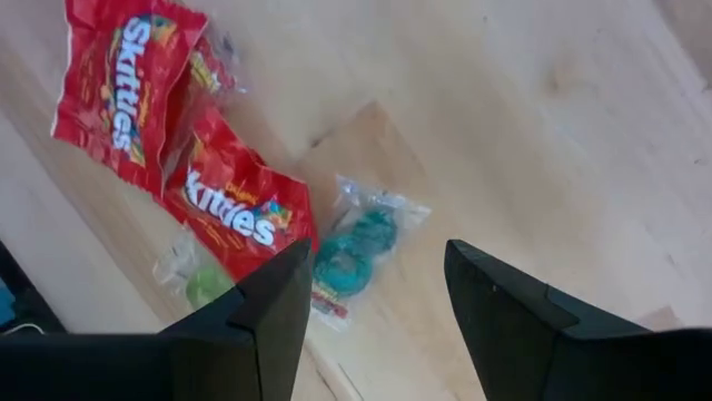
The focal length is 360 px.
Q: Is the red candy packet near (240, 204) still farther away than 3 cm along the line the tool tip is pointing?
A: Yes.
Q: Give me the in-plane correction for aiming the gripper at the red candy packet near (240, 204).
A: Left: 5.7 cm, up: 0.1 cm.
